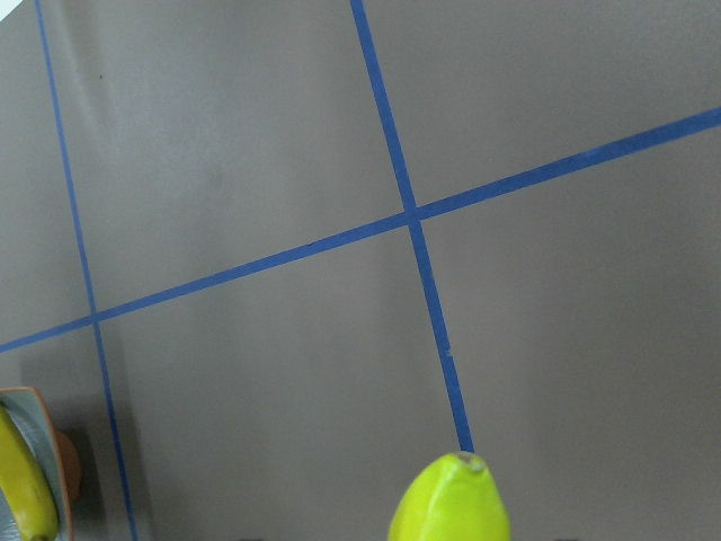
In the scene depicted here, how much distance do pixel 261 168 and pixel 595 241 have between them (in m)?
0.28

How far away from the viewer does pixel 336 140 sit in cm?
41.5

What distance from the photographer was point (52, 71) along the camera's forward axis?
60.5 cm

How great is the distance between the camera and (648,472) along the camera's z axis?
0.31m

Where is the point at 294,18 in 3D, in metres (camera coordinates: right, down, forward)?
(-0.055, -0.207, 0.431)

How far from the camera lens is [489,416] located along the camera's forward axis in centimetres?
36.0

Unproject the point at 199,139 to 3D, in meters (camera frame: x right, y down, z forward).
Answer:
(-0.152, -0.122, 0.490)

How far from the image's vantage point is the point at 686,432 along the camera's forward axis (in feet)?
0.99

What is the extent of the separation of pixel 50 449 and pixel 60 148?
1.102ft

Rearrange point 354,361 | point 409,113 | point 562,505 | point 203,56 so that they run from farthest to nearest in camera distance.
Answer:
point 203,56 → point 354,361 → point 409,113 → point 562,505

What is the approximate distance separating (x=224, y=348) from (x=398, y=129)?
0.838ft

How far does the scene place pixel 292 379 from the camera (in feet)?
1.46

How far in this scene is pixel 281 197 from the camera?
0.45 meters

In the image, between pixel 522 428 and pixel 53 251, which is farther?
pixel 53 251

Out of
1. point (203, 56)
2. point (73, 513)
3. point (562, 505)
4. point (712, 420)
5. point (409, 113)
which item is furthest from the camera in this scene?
point (73, 513)

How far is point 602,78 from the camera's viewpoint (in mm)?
317

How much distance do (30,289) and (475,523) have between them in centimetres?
67.4

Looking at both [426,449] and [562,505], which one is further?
[426,449]

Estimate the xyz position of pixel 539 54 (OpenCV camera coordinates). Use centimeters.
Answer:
(11.5, -13.8, 33.5)

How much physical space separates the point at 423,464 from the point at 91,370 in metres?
0.41

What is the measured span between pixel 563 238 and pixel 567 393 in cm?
10.0

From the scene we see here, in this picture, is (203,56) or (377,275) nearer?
(377,275)

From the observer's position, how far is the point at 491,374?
358 mm
